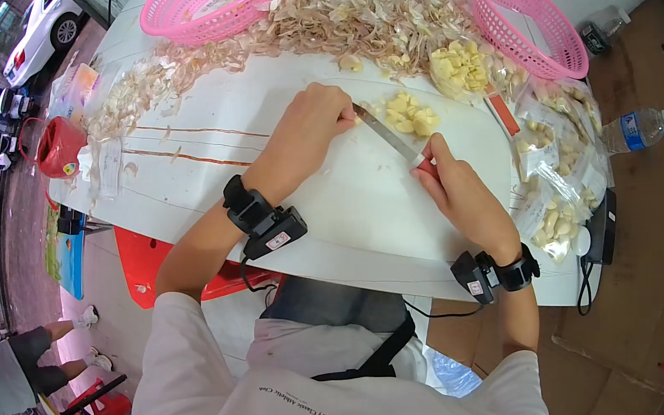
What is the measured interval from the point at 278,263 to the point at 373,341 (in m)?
0.218

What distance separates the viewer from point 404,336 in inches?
16.03

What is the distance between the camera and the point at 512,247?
0.210 m

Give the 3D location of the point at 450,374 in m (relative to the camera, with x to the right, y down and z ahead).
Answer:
(0.524, 0.729, 0.874)

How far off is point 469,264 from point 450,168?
108mm

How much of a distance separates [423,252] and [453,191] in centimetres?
9.5

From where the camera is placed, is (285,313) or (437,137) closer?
(437,137)

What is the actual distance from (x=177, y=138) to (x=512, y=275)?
0.449 metres

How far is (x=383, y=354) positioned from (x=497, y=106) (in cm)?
41.8

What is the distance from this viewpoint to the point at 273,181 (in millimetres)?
222

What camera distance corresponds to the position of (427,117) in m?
0.293

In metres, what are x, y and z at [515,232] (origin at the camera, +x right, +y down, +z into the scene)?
(0.190, 0.023, 0.219)

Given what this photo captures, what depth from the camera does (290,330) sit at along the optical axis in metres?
0.392

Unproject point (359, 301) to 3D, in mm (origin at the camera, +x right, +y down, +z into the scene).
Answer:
(49, 168, 444)

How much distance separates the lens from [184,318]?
0.225 m

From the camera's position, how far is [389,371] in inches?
12.90

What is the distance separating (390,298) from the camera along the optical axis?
1.513ft

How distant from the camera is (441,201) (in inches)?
9.73

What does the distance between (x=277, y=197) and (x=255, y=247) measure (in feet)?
0.225
